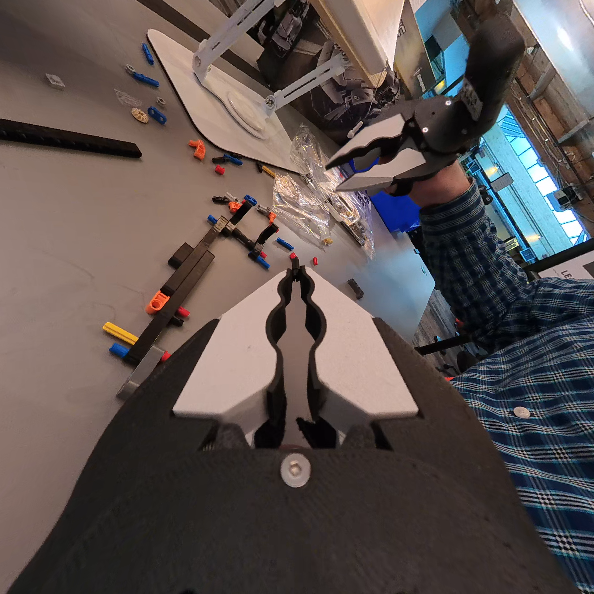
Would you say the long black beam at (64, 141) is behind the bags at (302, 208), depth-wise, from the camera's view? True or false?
false
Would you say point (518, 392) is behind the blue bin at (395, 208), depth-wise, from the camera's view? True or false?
false
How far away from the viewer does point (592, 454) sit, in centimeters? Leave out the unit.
17.7
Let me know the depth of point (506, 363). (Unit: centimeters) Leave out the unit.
30.7
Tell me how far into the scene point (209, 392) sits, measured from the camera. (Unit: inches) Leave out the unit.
2.7
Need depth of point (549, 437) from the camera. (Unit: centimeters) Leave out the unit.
20.0
